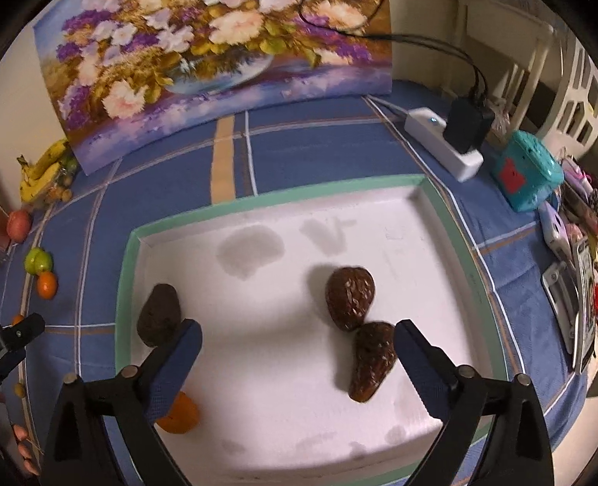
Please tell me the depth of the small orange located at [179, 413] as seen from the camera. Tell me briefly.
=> Roughly 4.6 inches from the viewpoint.
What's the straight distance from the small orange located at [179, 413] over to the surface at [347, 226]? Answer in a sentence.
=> My estimate is 8.1 inches.
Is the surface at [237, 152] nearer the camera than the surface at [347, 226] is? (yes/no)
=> No
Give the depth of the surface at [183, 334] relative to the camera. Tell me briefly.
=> Maybe 3.4 inches.
